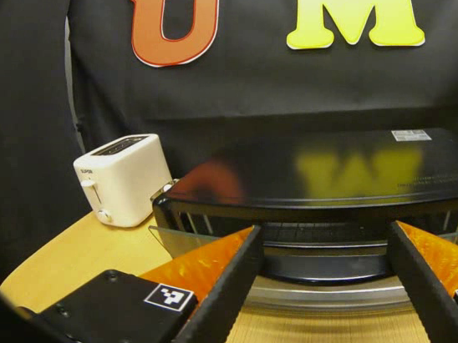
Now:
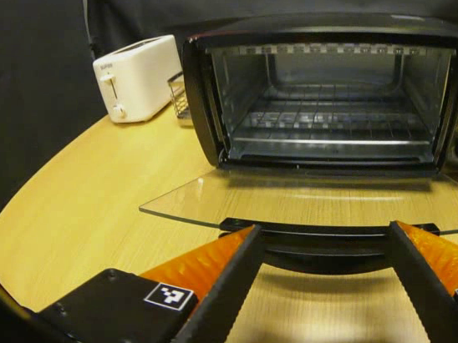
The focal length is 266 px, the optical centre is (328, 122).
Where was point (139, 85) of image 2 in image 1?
[122, 192]
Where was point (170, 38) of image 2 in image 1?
[154, 139]
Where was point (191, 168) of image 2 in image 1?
hidden
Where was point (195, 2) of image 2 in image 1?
[181, 94]
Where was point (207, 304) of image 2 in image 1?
on the gripper
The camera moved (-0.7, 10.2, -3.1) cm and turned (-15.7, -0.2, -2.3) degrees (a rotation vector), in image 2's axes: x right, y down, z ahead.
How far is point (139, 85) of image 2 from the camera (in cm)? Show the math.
Same point in image 1: (122, 192)
Lens distortion: too large to triangulate
Estimated depth ≈ 38.4 cm
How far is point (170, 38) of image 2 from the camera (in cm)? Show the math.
Same point in image 1: (154, 139)
Lens distortion: too large to triangulate
Estimated depth ≈ 47.9 cm
